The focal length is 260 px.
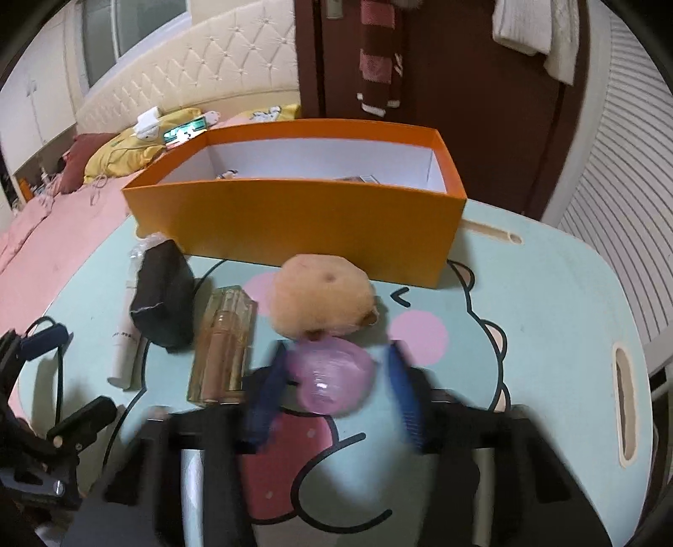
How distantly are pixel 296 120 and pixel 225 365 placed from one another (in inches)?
8.20

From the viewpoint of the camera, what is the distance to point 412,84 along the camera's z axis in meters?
0.500

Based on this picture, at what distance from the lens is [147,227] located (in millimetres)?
170

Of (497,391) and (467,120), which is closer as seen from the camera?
(497,391)

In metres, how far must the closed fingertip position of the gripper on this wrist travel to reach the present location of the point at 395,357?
0.035

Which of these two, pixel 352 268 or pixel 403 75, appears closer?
pixel 352 268

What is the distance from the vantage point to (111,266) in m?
0.186

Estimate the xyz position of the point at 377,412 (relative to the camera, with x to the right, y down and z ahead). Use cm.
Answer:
(2.0, 6.1, 10.9)

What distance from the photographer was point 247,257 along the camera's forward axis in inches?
6.72

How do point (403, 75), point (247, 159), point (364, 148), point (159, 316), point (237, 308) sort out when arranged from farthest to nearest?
point (403, 75) → point (247, 159) → point (364, 148) → point (237, 308) → point (159, 316)

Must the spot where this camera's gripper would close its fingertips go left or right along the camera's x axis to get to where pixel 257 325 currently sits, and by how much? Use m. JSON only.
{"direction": "left", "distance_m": 0.045}

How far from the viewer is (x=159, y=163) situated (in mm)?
177

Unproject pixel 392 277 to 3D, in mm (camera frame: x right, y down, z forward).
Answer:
(36, -3, 157)

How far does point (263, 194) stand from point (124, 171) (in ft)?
2.724

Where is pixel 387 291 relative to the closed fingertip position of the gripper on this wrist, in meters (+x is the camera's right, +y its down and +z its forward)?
(0.031, -0.031, 0.028)

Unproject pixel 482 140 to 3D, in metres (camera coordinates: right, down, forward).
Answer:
(0.399, -0.382, 0.543)

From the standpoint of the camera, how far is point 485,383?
114 millimetres

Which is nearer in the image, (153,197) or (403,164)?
(153,197)

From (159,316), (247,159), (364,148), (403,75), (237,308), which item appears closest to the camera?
(159,316)

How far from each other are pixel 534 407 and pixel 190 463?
18.1 centimetres

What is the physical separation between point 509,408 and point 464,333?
5.2cm

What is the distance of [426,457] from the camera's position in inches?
3.63

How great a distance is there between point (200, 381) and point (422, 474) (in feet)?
0.362

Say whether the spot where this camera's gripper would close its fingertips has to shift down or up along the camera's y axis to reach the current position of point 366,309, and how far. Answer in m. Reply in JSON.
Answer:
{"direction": "up", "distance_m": 0.024}

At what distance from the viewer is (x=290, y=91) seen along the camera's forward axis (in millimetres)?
611

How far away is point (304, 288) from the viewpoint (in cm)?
11.8

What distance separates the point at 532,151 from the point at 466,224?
60.4 cm
